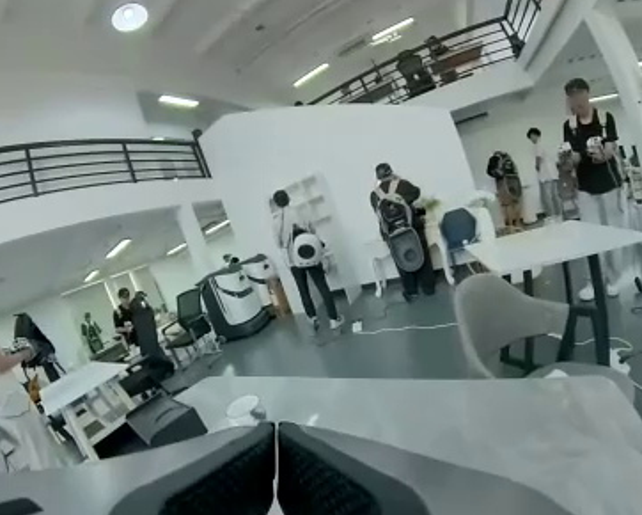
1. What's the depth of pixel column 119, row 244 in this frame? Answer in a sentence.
Its depth is about 4.42 metres.
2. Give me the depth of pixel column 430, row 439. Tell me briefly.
0.38 metres or so.
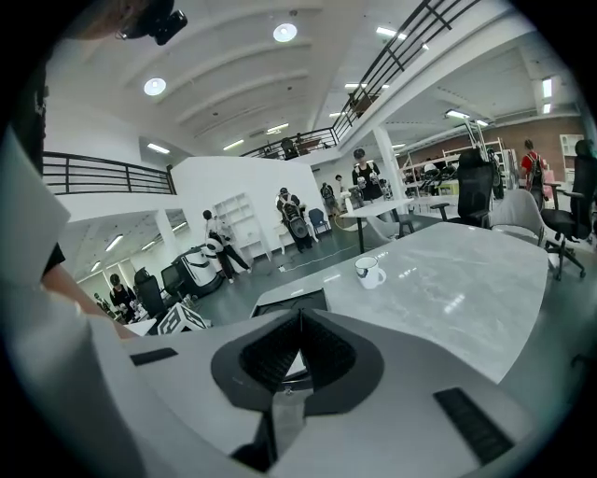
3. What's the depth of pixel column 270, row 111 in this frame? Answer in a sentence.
Its depth is about 5.26 metres.
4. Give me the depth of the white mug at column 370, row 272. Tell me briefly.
0.43 metres or so.
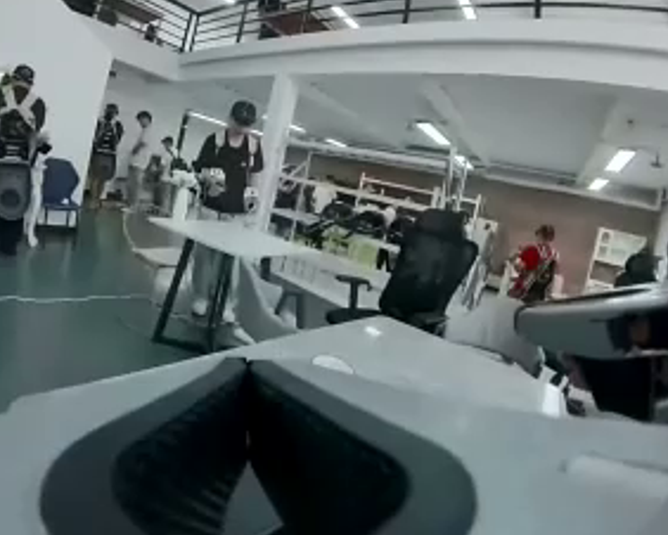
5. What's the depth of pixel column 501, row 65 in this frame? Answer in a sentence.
Its depth is about 2.70 metres.
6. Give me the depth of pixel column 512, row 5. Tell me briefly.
2.70 metres or so.
